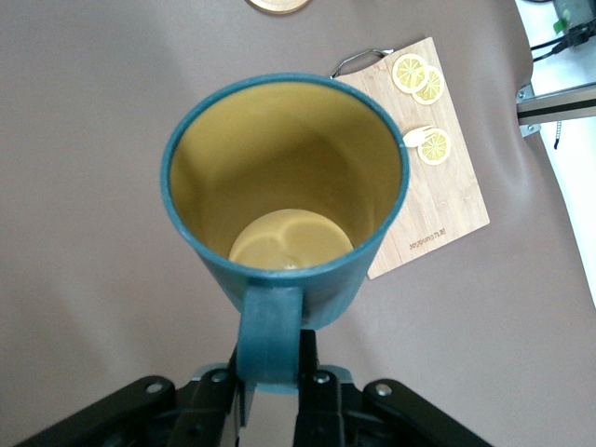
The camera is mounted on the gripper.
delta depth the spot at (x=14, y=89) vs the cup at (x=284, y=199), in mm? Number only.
314
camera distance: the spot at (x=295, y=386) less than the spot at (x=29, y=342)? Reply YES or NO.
YES.
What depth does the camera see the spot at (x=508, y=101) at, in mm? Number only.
605
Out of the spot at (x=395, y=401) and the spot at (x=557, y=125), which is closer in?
spot at (x=395, y=401)
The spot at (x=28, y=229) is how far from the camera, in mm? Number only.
548
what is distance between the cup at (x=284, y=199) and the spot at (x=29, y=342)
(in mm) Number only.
604
